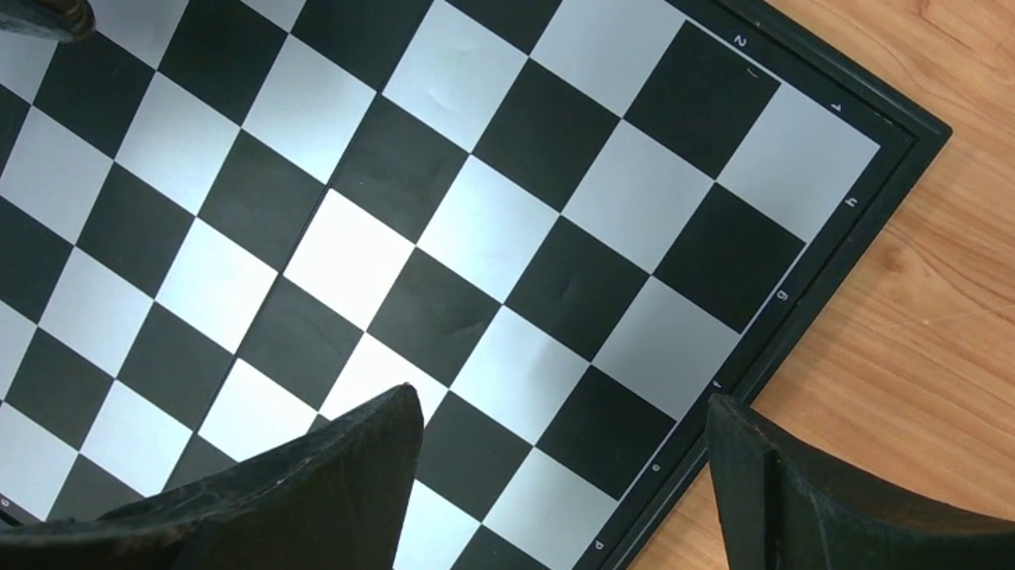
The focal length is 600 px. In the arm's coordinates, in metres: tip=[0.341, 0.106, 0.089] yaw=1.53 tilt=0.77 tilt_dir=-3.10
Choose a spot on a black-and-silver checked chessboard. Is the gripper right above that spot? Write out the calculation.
Black-and-silver checked chessboard: pixel (515, 202)
Going straight down, the gripper lands at: (582, 367)
Gap right in the picture: about -0.021 m
Gap up in the picture: about 0.054 m
Picture right, in the arm's axes = (cos(yaw), sin(yaw)) = (cos(1.53), sin(1.53)) = (0.041, 0.999)
Picture up, in the arm's axes = (-sin(yaw), cos(yaw)) = (-0.999, 0.041)
Move = gap right * picture right + gap up * picture up = -0.021 * (0.041, 0.999) + 0.054 * (-0.999, 0.041) = (-0.055, -0.019) m
Target = tip + move = (0.341, 0.106) + (-0.055, -0.019) = (0.286, 0.087) m
Length of the move = sqrt((-0.055)^2 + (-0.019)^2) = 0.058 m
Lined up (within 0.02 m)? 0.058 >= 0.02, so no
